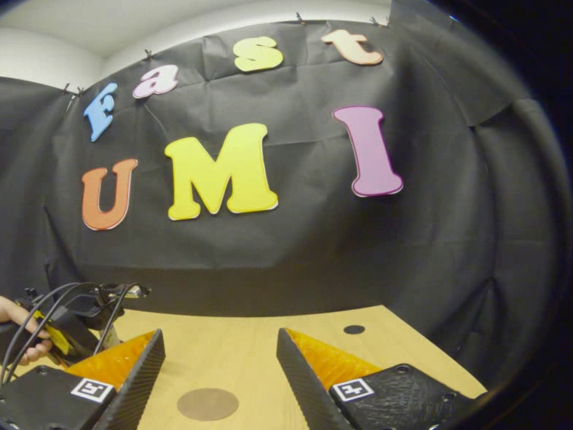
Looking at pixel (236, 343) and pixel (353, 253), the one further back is pixel (353, 253).
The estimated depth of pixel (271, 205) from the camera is 654 millimeters.
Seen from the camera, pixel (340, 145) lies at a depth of 626 millimeters.
